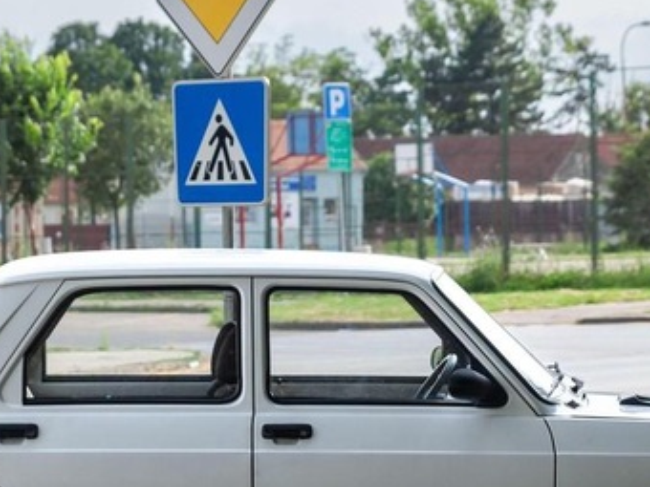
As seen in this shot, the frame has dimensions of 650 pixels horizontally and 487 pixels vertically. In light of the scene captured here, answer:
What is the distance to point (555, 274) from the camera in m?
38.8

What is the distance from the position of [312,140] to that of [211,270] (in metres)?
37.3

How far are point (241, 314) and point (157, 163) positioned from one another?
169ft

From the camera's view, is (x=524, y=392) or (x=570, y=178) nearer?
(x=524, y=392)

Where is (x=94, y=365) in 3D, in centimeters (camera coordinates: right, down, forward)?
(-88, 47, 781)

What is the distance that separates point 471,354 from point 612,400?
726 millimetres

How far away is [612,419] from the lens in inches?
290

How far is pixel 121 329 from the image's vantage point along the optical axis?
8800 mm

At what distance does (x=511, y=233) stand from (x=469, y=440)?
1351 inches

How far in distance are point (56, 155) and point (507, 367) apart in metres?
39.2

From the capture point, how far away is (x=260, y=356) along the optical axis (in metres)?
7.39

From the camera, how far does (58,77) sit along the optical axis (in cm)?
5236

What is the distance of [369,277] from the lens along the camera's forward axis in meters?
7.50

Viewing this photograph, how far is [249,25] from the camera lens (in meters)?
11.4

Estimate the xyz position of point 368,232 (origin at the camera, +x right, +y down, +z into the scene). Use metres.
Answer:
(0.94, -0.25, 45.19)

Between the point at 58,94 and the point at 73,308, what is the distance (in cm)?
4534

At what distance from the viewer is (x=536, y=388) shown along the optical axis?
7363 millimetres

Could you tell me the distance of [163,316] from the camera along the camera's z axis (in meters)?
10.5

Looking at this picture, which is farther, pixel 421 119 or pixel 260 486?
pixel 421 119

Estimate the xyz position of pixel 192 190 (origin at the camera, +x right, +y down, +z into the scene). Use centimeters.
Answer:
(-75, -30, 1163)
